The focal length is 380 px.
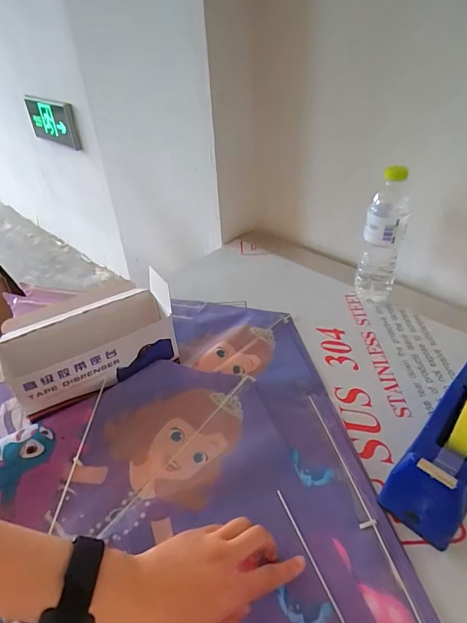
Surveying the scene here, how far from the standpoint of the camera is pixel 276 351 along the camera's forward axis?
582 mm

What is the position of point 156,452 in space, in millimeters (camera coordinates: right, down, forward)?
(-94, 171, 462)

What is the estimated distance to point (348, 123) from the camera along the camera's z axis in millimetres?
1105

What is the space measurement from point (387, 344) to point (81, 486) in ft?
1.533

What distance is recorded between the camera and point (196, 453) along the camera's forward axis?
1.504 ft

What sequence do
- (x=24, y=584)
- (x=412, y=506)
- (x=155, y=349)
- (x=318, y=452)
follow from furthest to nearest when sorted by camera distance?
(x=155, y=349) > (x=318, y=452) > (x=412, y=506) > (x=24, y=584)

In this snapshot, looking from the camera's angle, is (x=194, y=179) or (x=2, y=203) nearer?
(x=194, y=179)

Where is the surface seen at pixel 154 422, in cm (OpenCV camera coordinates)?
(-10.1, 14.3, 48.6)

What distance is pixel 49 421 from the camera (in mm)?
468

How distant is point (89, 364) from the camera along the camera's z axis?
0.476 metres

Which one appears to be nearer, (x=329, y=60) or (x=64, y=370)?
(x=64, y=370)

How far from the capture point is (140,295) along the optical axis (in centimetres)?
54.4

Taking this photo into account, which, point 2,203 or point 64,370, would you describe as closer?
point 64,370

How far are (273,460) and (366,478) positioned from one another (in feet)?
0.347

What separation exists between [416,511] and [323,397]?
18.3 centimetres

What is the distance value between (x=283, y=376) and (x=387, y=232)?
27.2 centimetres

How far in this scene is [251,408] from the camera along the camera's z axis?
0.506 m

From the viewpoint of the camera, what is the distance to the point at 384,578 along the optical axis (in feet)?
1.152

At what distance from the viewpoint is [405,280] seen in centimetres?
67.0

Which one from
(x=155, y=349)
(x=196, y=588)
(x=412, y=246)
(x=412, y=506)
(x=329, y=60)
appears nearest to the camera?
(x=196, y=588)

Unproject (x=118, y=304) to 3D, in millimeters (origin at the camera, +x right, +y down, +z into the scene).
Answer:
(-163, -10, 541)

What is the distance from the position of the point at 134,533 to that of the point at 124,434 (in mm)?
114

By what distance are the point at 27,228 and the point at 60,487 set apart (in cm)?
175.2
